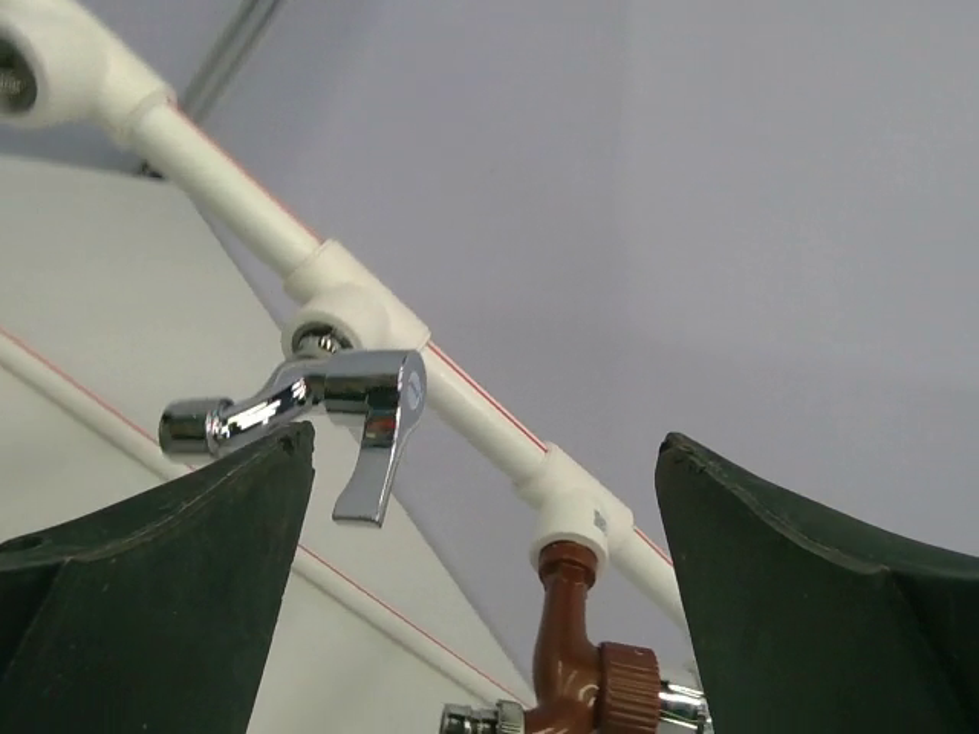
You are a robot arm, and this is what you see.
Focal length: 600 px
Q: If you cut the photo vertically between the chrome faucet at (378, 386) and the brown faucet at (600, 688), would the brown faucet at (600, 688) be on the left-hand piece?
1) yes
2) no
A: 2) no
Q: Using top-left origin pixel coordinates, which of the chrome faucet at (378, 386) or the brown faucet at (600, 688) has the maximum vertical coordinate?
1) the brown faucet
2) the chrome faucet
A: 1) the brown faucet
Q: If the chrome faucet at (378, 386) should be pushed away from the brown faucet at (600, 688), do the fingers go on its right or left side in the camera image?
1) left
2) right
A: 2) right
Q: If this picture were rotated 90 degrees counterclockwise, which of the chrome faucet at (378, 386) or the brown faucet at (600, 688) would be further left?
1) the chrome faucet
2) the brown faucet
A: 1) the chrome faucet
